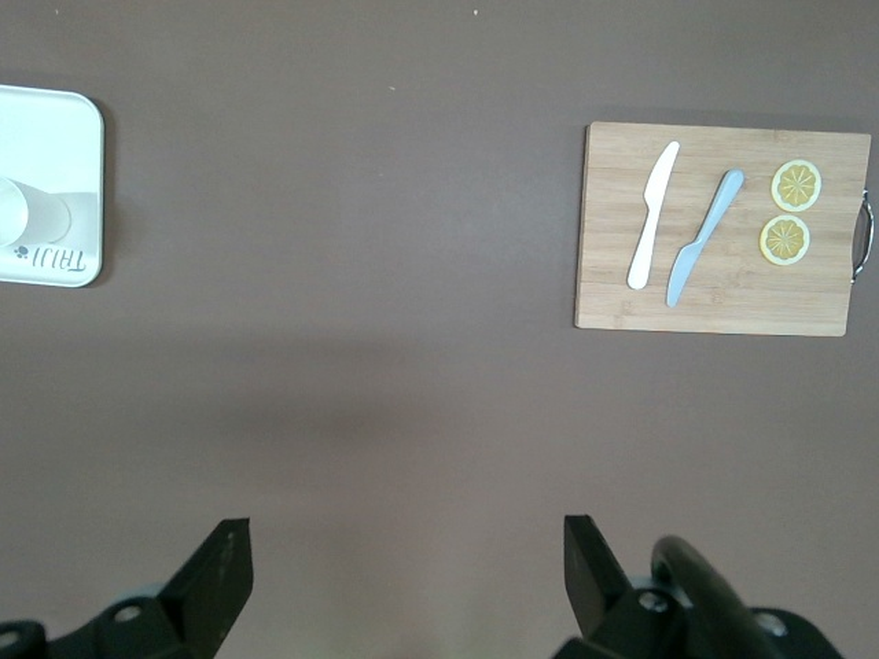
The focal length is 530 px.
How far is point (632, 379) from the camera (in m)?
0.656
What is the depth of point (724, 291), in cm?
63.7
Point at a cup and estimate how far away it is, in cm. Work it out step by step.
Pixel: (28, 214)
Opposite edges: (35, 188), (35, 243)
Apparent size = 243 − 188 = 55 px
Real size ≈ 5.9 cm
Depth = focal length × real size / apparent size = 530 × 5.9 / 55 = 56.9 cm
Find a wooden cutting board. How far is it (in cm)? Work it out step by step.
Pixel: (723, 225)
Opposite edges: (580, 224), (854, 237)
Apparent size = √((854 − 580)² + (237 − 224)²) = 274 px
Real size ≈ 33.4 cm
Depth = focal length × real size / apparent size = 530 × 33.4 / 274 = 64.6 cm
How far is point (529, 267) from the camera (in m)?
0.636
